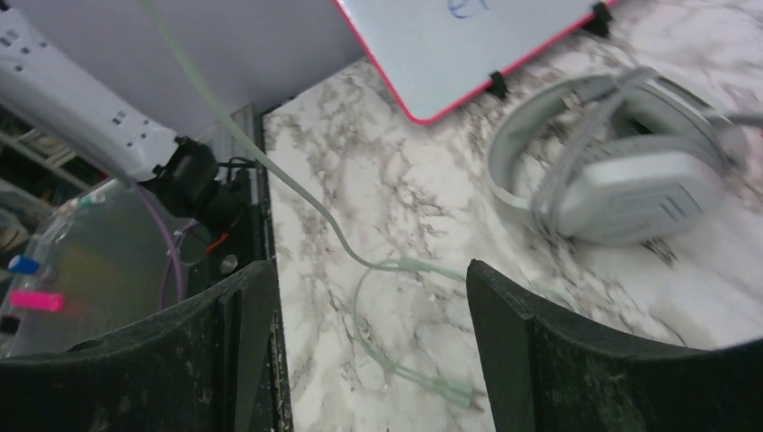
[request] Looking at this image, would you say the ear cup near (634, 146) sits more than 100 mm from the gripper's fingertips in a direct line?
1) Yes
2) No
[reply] 1
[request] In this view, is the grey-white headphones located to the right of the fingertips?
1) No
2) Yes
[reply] 2
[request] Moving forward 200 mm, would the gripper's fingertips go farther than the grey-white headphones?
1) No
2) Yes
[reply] 2
